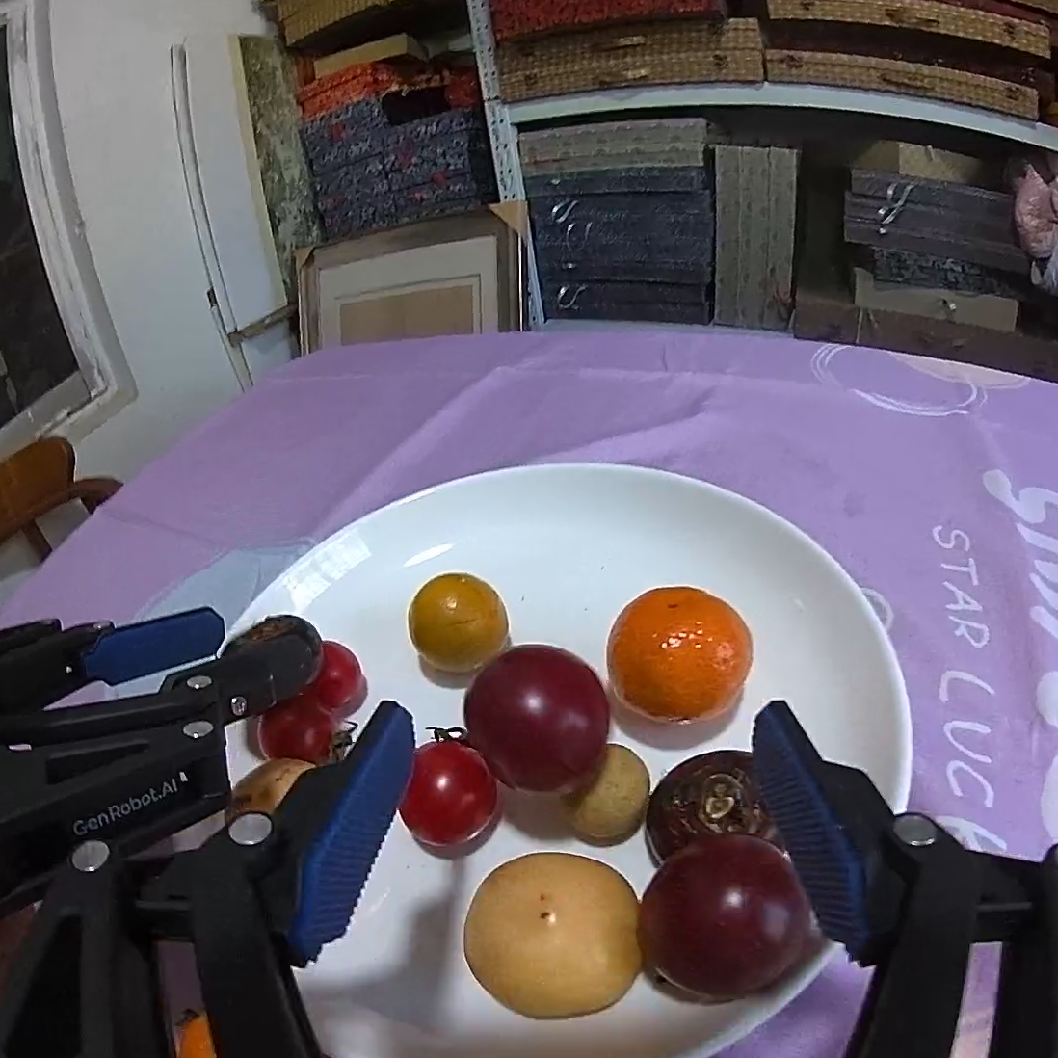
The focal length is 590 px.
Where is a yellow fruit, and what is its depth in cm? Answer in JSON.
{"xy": [457, 622], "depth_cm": 21.1}
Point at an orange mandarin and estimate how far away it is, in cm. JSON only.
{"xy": [679, 651], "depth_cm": 17.6}
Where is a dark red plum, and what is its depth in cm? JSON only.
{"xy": [538, 717], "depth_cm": 13.8}
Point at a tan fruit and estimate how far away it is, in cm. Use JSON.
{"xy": [551, 931], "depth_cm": 11.7}
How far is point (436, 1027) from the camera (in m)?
0.122
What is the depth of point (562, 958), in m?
0.114
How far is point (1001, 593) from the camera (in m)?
0.230
